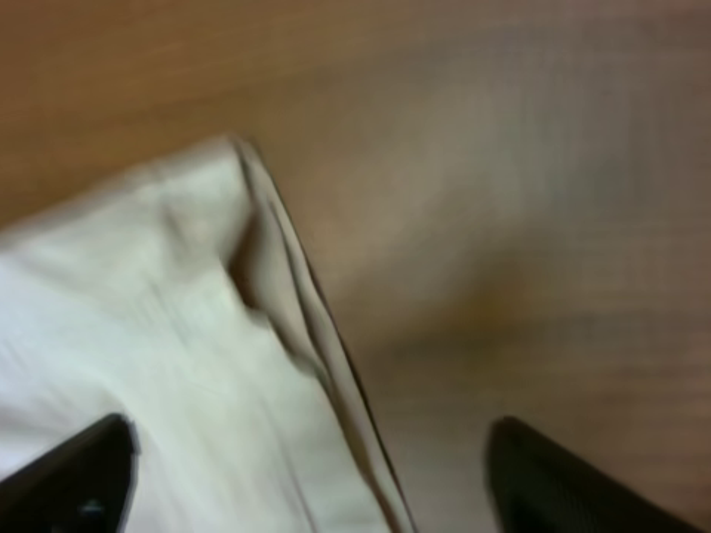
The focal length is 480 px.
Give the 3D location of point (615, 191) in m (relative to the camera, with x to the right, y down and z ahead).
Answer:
(0.086, -0.025, 0.168)

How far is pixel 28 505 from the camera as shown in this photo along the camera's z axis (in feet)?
0.188

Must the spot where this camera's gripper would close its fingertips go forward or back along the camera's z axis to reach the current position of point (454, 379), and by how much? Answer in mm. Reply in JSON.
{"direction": "forward", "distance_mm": 88}

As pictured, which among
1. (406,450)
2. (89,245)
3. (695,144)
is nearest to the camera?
(695,144)

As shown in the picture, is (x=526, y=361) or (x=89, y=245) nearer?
(x=526, y=361)

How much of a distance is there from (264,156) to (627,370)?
0.505 ft

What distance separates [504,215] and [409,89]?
2.29 inches

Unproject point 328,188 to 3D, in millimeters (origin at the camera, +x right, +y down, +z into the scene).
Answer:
(-11, -31, 190)

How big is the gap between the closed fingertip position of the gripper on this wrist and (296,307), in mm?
103

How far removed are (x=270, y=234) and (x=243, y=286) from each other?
0.025 meters

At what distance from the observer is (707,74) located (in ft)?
0.530

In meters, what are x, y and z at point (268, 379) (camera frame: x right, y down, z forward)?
(-0.037, 0.048, 0.199)

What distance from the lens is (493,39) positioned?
175 mm

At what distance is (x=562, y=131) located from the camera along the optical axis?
0.171 m

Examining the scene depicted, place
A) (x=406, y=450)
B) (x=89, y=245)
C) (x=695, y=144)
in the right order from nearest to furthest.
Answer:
(x=695, y=144), (x=406, y=450), (x=89, y=245)

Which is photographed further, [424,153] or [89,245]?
[89,245]

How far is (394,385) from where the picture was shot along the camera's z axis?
0.188 m

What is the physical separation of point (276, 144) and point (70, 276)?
0.116 meters

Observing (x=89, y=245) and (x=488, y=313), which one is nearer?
(x=488, y=313)

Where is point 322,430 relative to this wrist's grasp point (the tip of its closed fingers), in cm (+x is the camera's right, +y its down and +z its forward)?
(-0.5, 3.2, 10.0)

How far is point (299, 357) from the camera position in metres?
0.196

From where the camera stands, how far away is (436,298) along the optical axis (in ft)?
0.600

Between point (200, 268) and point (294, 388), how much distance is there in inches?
2.57

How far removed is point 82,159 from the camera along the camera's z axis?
0.709 feet

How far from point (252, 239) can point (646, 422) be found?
6.16 inches

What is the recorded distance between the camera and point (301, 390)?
196mm

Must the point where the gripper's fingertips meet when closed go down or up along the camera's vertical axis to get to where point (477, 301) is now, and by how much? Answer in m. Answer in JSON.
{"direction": "up", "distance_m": 0.022}
